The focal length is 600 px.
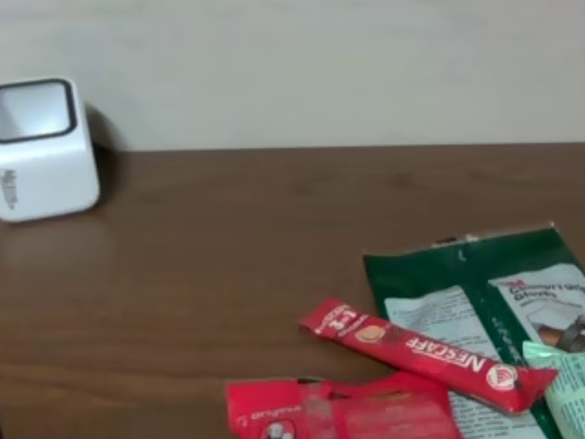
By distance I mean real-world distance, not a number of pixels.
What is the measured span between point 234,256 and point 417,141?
26.5 centimetres

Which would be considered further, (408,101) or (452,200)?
(408,101)

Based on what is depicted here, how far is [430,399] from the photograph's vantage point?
0.916 feet

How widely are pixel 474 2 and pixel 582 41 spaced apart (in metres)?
0.113

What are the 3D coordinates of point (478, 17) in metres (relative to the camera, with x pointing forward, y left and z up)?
(0.553, -0.172, 0.187)

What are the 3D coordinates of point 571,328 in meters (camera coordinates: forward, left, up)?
(0.331, -0.157, -0.061)

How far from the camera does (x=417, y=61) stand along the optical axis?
1.882 feet

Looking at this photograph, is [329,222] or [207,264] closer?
[207,264]

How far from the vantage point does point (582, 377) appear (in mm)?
277

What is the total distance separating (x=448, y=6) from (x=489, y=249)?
0.845 feet

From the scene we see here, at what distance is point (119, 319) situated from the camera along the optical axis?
386 mm

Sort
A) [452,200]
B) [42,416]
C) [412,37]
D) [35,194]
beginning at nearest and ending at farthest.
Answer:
[42,416] → [35,194] → [452,200] → [412,37]

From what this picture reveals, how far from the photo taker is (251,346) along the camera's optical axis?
0.360m

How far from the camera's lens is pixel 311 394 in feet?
1.002

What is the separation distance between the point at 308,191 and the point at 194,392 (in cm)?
24.8

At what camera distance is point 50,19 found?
1.824 ft

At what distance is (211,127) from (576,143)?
0.378 metres

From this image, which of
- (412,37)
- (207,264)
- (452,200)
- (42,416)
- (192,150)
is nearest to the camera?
(42,416)

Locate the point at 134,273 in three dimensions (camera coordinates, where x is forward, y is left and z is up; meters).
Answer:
(0.432, 0.115, -0.040)

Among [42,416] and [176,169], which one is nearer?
[42,416]

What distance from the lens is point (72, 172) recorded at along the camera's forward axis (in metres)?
0.481

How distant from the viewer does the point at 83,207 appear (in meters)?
0.499

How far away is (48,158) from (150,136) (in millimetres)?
156
